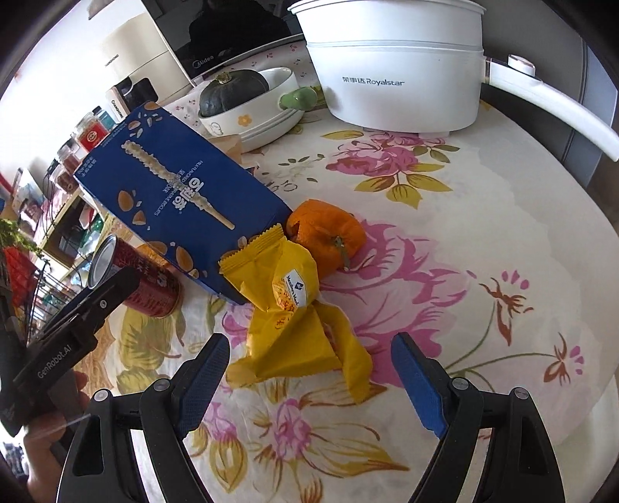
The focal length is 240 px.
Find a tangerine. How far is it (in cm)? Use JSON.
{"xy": [329, 236], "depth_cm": 14.9}
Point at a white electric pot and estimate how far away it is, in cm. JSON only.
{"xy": [395, 77], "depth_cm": 15.6}
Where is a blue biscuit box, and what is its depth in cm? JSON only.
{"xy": [178, 186], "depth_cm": 14.2}
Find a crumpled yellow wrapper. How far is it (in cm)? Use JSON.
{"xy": [294, 310], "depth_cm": 12.7}
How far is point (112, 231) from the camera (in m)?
0.334
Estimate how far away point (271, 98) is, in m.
0.225
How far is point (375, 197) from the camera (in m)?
0.194
